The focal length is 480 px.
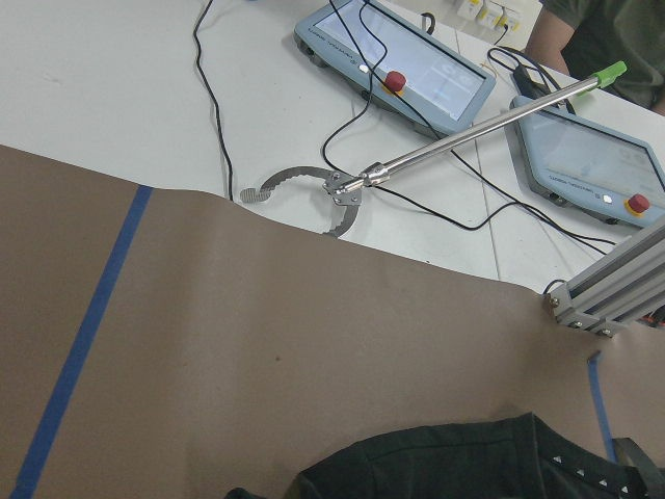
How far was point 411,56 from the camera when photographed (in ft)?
2.54

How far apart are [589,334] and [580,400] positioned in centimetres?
7.3

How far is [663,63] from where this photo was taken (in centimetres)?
119.4

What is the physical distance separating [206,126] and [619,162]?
27.07 inches

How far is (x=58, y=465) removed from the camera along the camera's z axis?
9.98 inches

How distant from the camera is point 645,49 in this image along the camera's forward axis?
1166mm

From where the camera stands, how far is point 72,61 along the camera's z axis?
0.56m

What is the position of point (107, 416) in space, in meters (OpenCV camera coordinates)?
(-0.128, 0.093, 0.274)

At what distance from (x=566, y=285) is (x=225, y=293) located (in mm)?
302

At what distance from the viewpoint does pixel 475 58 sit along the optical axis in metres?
0.92

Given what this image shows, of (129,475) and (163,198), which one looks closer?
(129,475)

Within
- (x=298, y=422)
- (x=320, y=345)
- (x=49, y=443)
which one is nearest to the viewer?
(x=49, y=443)

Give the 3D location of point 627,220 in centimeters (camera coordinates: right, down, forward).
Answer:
(44.5, -4.7, 73.0)

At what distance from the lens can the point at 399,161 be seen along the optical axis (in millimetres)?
609

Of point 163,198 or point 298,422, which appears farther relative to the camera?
point 163,198

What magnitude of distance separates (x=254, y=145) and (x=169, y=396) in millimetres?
366

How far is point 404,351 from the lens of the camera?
36.8 cm

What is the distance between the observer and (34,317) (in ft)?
0.95

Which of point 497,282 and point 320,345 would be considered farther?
point 497,282

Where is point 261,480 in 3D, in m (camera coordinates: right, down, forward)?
(-0.042, 0.134, 0.284)

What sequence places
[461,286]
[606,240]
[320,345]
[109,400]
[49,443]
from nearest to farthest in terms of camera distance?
[49,443]
[109,400]
[320,345]
[461,286]
[606,240]

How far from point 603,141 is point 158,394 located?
849mm

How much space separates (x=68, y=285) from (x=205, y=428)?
127mm
